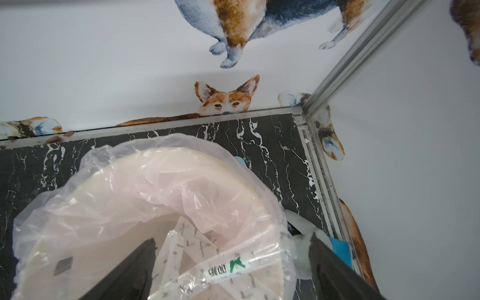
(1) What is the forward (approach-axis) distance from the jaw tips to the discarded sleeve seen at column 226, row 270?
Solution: Roughly 0.024 meters ahead of the tips.
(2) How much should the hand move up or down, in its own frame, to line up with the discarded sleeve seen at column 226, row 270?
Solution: The gripper should go 0.061 meters down.
